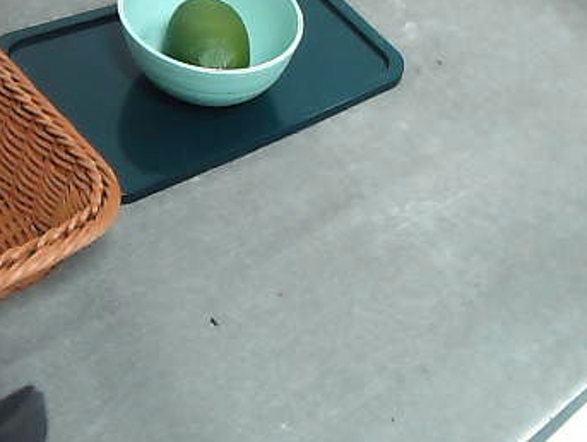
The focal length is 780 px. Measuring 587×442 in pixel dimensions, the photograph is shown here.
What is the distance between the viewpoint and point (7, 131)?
1.459 feet

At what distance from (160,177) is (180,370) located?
0.431 ft

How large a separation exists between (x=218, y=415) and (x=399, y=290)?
0.135 meters

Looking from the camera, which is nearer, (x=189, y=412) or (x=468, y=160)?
(x=189, y=412)

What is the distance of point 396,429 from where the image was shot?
41.3 centimetres

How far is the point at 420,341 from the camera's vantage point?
1.471 ft

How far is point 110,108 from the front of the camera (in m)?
0.520

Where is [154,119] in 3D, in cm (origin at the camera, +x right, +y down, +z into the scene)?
(-9.2, -6.8, 52.0)

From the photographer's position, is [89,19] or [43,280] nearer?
[43,280]

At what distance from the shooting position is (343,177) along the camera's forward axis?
0.519 meters

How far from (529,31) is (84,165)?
0.417m

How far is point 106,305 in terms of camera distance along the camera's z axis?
1.421ft

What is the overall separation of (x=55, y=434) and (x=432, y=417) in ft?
0.635

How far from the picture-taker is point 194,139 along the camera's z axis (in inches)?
20.25

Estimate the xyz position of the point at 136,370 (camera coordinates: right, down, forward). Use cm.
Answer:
(-8.2, 7.8, 41.2)

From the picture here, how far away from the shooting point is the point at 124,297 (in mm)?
438

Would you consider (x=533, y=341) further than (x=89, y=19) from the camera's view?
No
